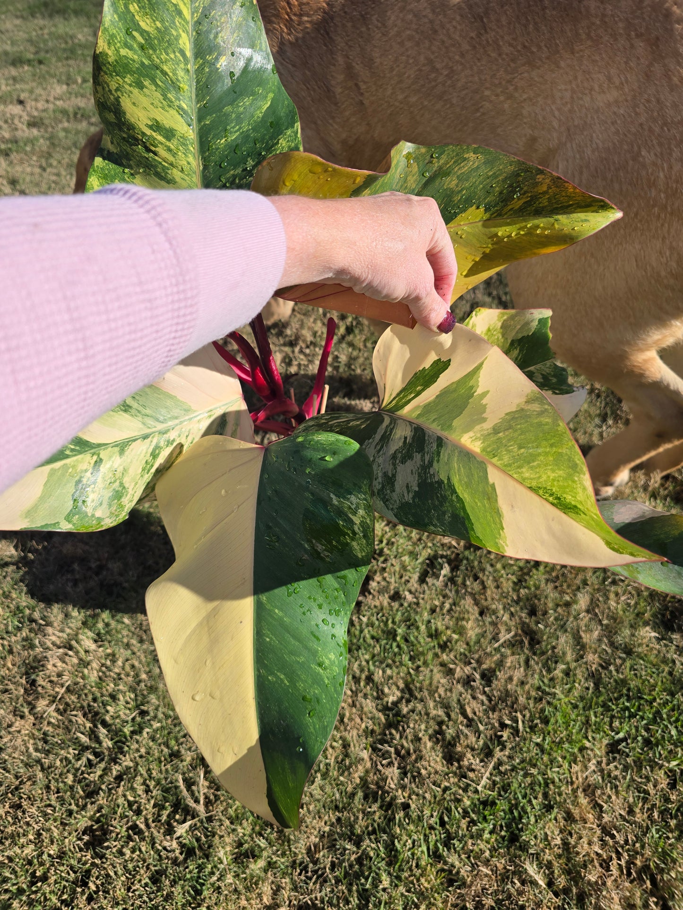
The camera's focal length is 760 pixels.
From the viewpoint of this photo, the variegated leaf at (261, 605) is 49.2 cm away.
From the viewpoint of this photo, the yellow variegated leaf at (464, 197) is 56.2 cm away.
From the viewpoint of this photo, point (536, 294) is 80.8 cm away.
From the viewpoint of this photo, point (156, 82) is 55.0 cm away.
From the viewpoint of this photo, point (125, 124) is 55.4 cm away.
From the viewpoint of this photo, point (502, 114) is 75.2 cm away.
